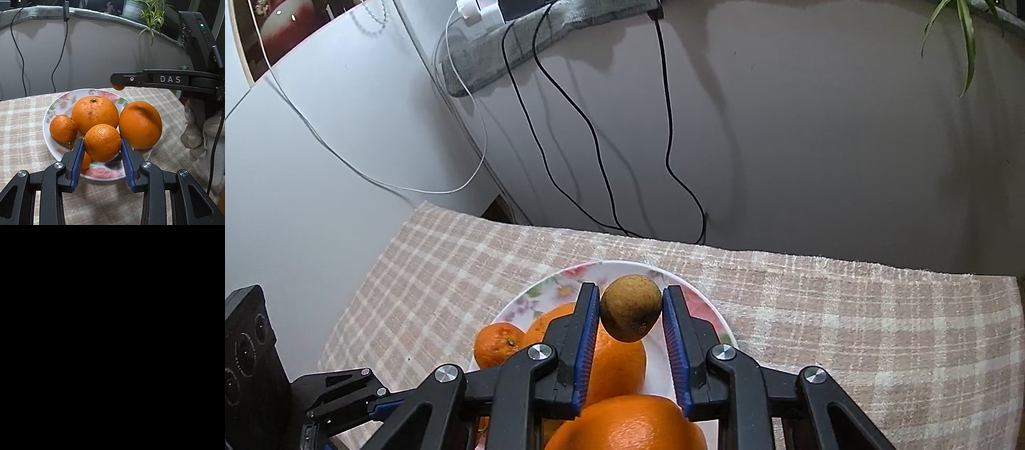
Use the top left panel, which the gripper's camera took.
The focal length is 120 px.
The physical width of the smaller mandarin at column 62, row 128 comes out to 37 millimeters.
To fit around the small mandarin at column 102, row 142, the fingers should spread 33 millimeters.
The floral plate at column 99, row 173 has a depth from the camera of 138 millimeters.
